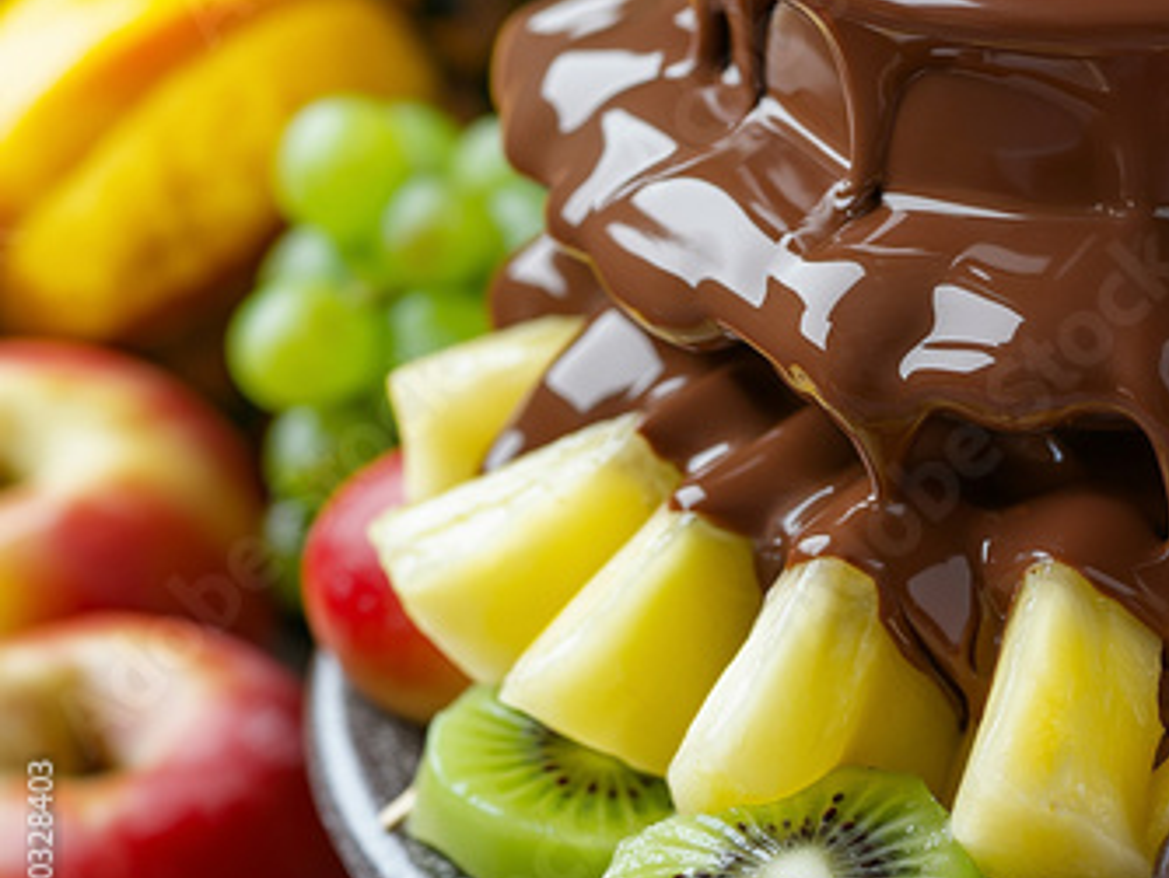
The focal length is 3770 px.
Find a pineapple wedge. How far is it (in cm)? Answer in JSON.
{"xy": [1065, 746], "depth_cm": 40.7}
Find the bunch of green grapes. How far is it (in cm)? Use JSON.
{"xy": [365, 285], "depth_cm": 57.2}
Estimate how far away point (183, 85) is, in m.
0.602
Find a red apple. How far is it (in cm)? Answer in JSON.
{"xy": [372, 603], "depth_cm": 49.3}
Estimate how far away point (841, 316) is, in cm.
40.6
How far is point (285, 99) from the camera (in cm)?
60.9
